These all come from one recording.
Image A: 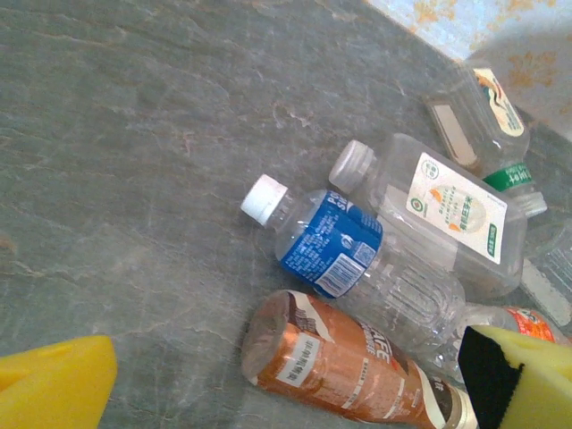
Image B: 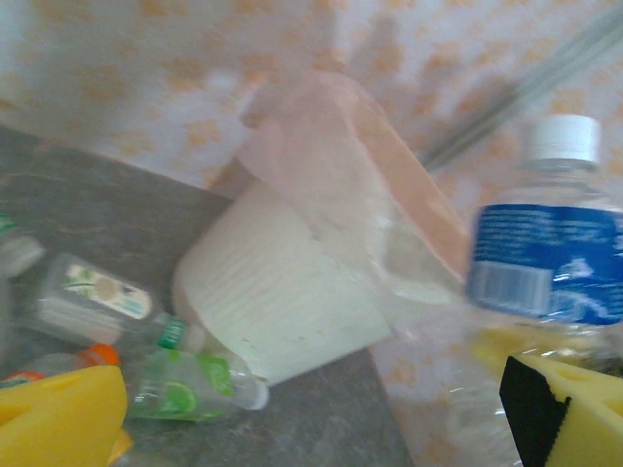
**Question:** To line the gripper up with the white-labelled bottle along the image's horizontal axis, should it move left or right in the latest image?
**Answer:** Left

